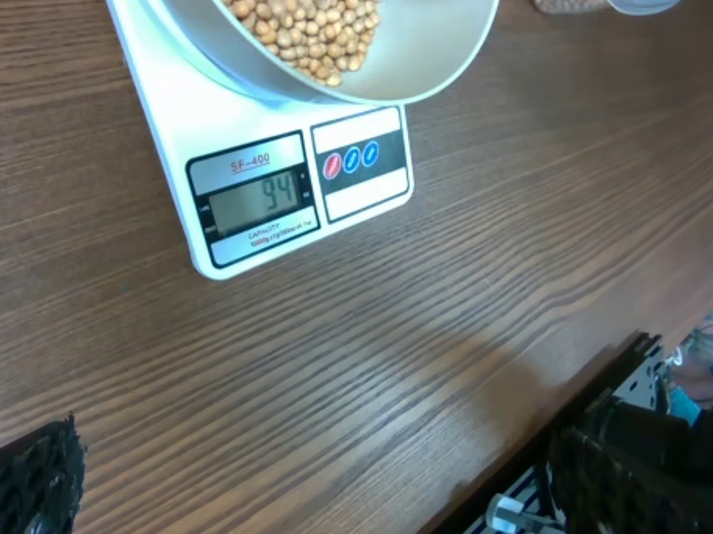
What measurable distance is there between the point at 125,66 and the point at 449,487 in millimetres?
360

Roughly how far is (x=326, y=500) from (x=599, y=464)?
26.8 centimetres

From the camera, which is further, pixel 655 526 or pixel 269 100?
pixel 269 100

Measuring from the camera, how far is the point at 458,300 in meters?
0.386

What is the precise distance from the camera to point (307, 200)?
0.277m

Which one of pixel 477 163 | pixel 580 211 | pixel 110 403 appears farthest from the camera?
pixel 580 211

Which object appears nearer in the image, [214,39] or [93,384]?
[214,39]

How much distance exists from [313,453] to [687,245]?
564 mm

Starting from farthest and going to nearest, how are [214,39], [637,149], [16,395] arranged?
[637,149] > [16,395] > [214,39]

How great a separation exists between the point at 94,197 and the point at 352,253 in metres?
0.152

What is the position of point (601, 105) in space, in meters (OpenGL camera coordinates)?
(0.232, 0.154, -0.494)

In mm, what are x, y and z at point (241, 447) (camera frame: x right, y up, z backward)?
(-65, -102, -281)

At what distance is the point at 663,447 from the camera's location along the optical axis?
416mm

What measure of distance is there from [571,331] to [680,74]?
0.346 m

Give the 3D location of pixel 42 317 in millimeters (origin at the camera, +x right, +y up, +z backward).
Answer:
(-138, -22, -215)

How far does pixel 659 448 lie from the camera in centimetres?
41.7

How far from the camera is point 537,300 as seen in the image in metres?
0.450

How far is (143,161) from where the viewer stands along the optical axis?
0.238 m

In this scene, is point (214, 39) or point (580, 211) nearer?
point (214, 39)

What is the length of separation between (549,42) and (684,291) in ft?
1.281

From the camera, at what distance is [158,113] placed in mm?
220

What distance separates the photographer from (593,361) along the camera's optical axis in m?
0.520

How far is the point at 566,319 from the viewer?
483mm
